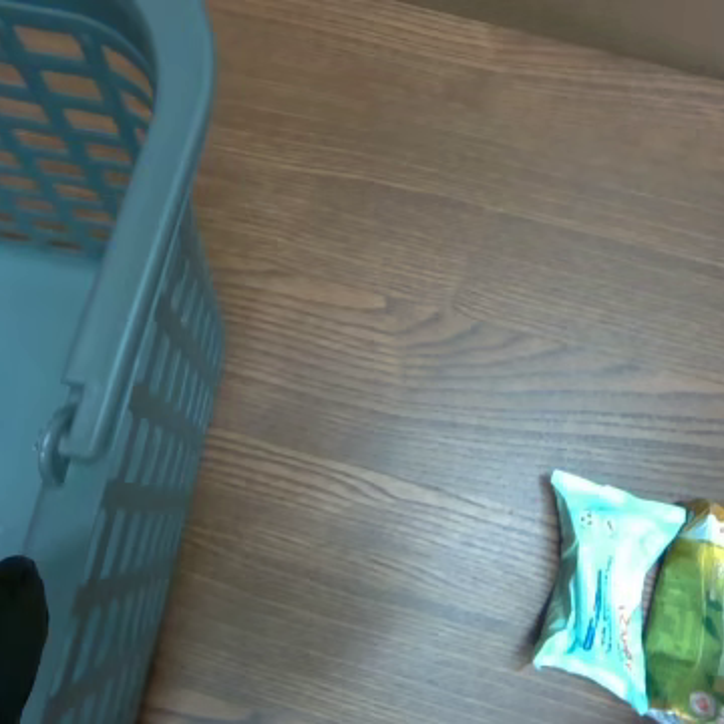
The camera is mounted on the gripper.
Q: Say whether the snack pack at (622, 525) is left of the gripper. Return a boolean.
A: false
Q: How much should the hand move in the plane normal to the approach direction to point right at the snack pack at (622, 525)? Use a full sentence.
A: It's 15.6 cm right and 20.3 cm down in the gripper's frame.
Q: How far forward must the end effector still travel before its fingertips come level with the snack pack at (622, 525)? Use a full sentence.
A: The remaining forward travel before the fingers are even with the snack pack at (622, 525) is 25.8 cm.
